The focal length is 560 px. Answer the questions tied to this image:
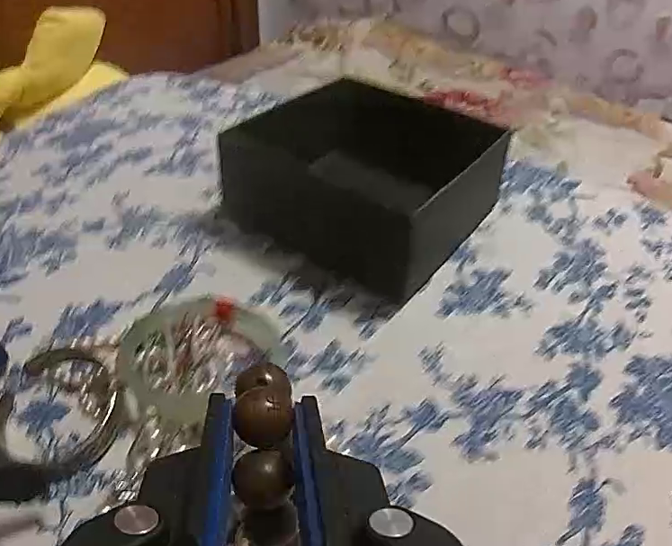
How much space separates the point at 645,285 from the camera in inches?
11.94

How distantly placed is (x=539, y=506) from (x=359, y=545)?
6.10 inches

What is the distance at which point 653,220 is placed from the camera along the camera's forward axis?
357 mm

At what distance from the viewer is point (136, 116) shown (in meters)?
0.45

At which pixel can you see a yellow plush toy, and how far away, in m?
[37, 85], 0.628 m

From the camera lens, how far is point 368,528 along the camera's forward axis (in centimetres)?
7.2

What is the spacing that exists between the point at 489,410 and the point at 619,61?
201.8cm

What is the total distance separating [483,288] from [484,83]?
1.14m

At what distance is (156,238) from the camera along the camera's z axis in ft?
1.03

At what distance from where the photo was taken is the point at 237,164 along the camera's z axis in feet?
0.98

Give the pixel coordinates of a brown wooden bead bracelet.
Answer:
(264, 477)

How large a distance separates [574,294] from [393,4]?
2072 millimetres

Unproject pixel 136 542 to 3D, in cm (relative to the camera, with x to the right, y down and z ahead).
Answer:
(-2.7, 3.8, 6.6)

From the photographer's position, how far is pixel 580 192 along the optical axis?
0.38 meters

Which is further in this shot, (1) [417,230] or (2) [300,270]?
(2) [300,270]

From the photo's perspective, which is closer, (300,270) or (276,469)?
(276,469)

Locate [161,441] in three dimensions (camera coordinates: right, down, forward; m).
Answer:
(-0.069, 0.068, 0.208)

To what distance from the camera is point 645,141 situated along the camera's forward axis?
1121 mm

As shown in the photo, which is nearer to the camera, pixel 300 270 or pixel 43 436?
pixel 43 436
